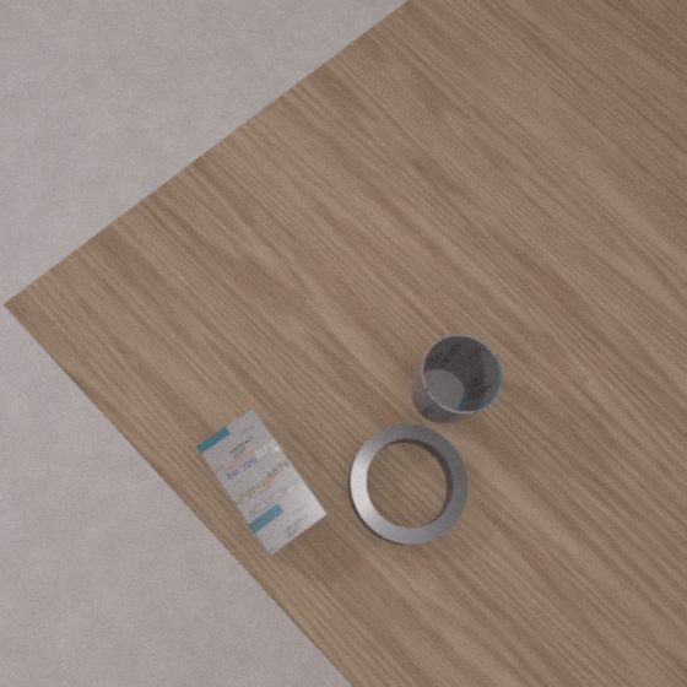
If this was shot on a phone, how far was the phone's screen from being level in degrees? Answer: approximately 19°
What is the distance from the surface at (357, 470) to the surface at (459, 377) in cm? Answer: approximately 13.4cm
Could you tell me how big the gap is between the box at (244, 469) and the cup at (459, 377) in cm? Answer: approximately 11.8cm
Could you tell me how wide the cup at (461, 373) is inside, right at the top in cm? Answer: approximately 6.4cm
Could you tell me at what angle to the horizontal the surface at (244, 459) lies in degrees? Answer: approximately 0°
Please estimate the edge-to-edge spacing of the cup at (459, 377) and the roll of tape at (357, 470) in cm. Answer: approximately 0.8cm
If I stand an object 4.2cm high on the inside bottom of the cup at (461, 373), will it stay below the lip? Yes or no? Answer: yes
